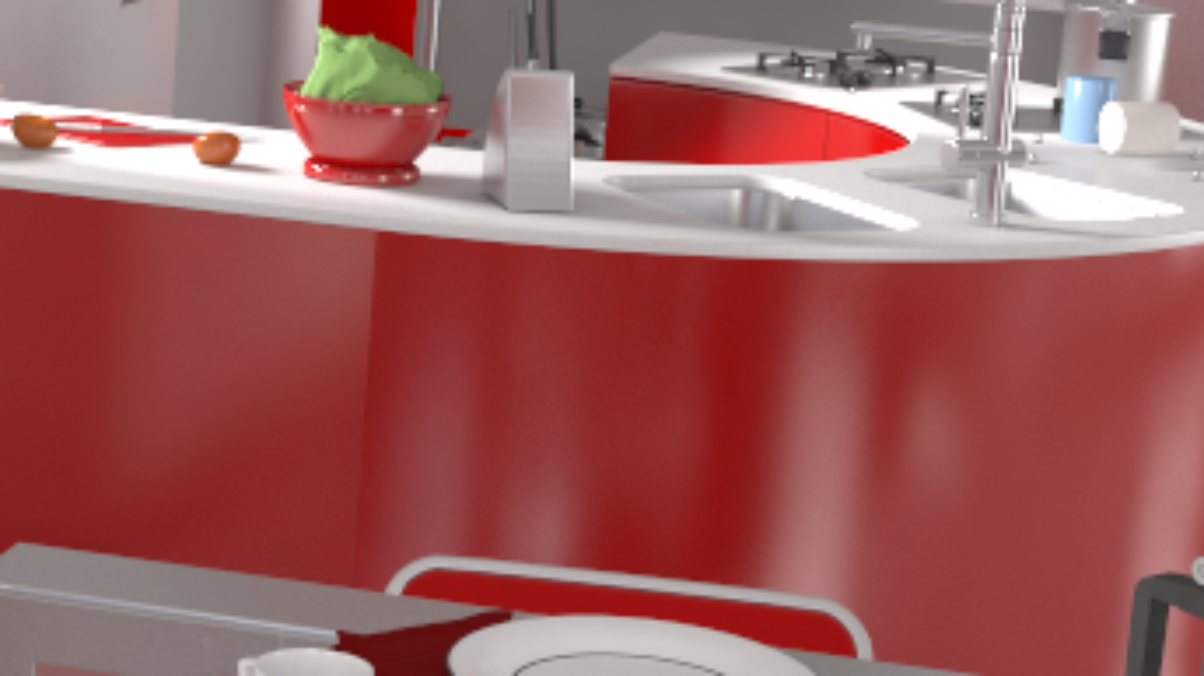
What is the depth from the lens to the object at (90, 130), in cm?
443.7
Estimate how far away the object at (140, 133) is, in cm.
444.1
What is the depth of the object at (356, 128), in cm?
421.2
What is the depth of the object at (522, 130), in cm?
409.2
